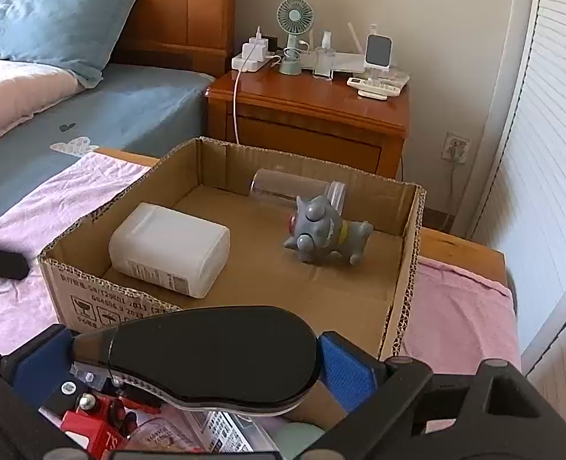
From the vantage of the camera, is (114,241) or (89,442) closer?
(89,442)

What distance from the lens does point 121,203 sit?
364mm

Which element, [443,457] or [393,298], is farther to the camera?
[393,298]

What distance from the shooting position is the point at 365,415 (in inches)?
2.83

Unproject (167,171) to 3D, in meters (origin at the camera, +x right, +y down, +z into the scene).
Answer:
(-0.116, -0.060, 0.428)

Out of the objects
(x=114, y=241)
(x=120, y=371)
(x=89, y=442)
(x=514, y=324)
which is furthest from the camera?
(x=514, y=324)

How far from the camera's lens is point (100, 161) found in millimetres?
549

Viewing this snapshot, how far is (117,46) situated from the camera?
1.169 m

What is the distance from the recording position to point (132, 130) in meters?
0.834

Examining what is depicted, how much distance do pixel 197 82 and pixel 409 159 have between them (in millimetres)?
715

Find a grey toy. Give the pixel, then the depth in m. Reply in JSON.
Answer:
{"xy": [320, 232], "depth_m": 0.377}

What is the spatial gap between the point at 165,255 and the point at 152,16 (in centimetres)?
104.8

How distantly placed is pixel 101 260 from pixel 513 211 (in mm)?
1025

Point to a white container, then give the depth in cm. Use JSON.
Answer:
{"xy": [168, 250], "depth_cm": 33.0}

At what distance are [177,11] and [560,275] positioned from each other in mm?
1128

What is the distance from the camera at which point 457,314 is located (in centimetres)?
39.0

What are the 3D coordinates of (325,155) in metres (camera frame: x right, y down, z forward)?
(0.102, -0.173, 1.017)

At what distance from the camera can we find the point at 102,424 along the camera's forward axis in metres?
0.213

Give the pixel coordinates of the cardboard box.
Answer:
(405, 253)

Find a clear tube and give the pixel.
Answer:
(282, 185)

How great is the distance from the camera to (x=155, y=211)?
1.191 ft
